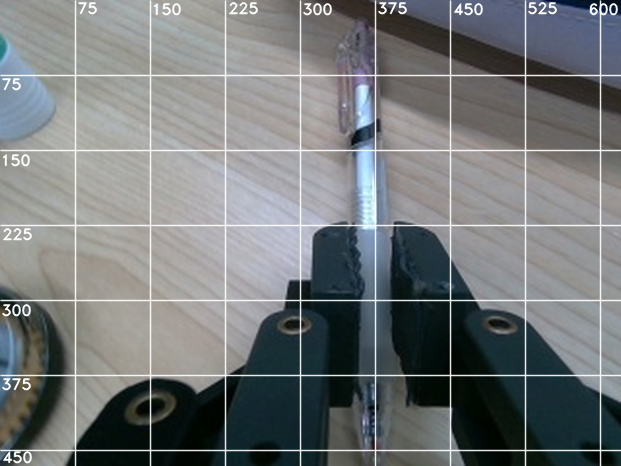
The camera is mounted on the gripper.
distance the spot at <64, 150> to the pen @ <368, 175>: 109 millimeters
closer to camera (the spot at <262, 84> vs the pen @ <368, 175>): The pen @ <368, 175>
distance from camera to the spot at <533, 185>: 126 millimeters
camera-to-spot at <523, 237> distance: 117 millimeters
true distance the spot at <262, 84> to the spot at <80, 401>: 117 millimeters
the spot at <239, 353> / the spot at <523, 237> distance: 85 millimeters
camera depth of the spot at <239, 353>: 110 millimeters
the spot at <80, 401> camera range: 109 millimeters
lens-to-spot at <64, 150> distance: 153 millimeters
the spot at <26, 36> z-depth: 189 millimeters
